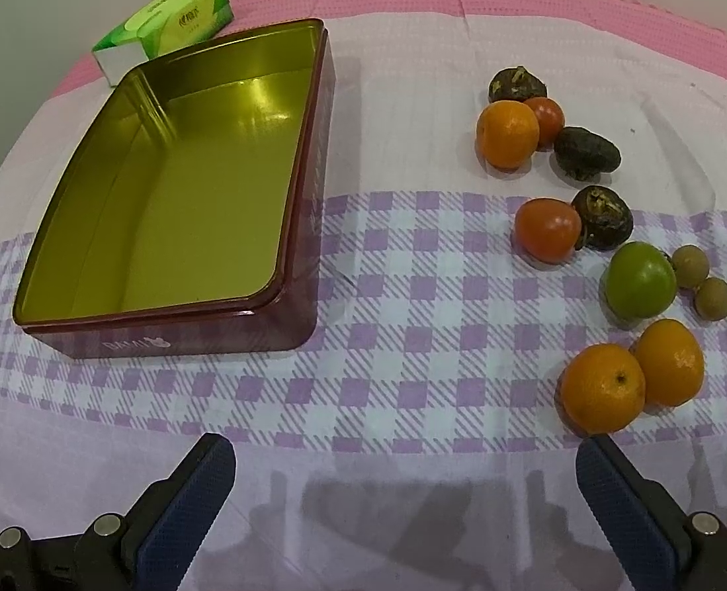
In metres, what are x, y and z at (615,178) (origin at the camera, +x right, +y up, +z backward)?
(0.159, 0.078, -0.217)

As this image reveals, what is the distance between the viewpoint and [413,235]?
0.210 meters

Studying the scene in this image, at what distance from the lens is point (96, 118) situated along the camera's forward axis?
0.784 feet

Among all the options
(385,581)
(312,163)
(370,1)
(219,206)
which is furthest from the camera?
(370,1)

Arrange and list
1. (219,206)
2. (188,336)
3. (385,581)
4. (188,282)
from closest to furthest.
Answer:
(385,581) < (188,336) < (188,282) < (219,206)

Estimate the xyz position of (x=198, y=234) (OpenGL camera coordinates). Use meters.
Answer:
(-0.100, 0.037, -0.232)

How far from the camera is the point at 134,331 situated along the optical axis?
0.540ft

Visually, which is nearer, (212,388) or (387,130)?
(212,388)

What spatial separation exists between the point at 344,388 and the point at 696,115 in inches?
14.12

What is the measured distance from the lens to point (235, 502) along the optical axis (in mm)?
161

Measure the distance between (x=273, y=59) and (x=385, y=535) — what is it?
331 mm

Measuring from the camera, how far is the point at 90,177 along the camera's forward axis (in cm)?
24.0

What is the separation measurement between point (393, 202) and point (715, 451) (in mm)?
222

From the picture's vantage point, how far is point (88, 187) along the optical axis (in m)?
0.239

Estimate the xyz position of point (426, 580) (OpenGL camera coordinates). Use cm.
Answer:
(2.3, -11.8, -13.7)

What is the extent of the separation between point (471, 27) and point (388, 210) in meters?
0.240

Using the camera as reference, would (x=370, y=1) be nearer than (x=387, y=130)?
No

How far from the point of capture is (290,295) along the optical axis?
0.519 ft

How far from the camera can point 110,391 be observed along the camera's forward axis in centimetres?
19.5

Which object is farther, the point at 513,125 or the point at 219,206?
the point at 219,206

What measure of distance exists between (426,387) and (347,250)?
82 mm

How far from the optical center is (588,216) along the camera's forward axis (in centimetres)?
18.7

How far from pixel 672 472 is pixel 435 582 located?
0.405 ft
